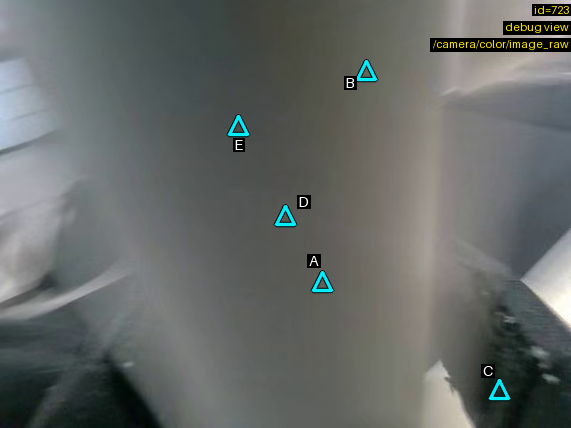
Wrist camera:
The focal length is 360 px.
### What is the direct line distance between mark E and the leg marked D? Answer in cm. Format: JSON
{"answer_cm": 2.4}

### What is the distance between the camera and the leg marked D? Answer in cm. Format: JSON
{"answer_cm": 7.6}

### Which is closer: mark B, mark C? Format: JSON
{"answer": "mark C"}

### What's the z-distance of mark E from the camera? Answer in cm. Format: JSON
{"answer_cm": 8.3}

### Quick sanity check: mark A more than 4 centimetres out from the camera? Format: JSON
{"answer": true}

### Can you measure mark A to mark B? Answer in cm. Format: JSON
{"answer_cm": 5.4}

